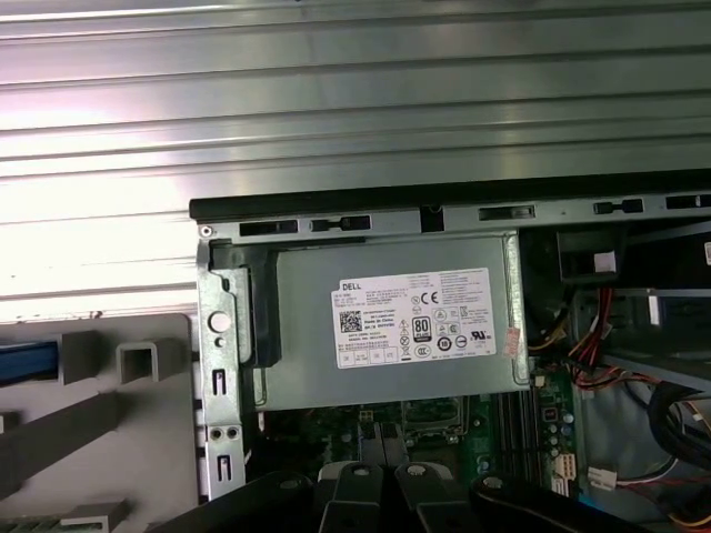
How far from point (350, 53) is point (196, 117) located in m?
0.145

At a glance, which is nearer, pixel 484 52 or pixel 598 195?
pixel 598 195

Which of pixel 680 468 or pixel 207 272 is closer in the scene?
pixel 207 272

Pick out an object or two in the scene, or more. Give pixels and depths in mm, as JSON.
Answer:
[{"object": "grey holder", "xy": [168, 465], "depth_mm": 357}]

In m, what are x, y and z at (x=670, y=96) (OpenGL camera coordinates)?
(0.281, 0.158, -0.388)

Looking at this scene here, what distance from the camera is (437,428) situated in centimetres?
34.5

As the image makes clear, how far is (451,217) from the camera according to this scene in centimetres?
20.6

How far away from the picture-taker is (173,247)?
0.371m

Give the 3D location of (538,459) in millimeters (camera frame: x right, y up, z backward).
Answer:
(145, -149, -347)

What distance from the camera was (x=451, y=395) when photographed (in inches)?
8.37

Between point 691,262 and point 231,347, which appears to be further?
point 691,262

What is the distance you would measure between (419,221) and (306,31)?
0.874ft

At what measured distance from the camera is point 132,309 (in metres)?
0.368

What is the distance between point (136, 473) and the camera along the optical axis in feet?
1.169

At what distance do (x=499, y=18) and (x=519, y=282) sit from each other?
0.955ft

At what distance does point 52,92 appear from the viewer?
37.4 centimetres

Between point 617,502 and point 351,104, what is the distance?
402 millimetres

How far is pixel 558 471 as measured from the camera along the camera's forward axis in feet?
1.134
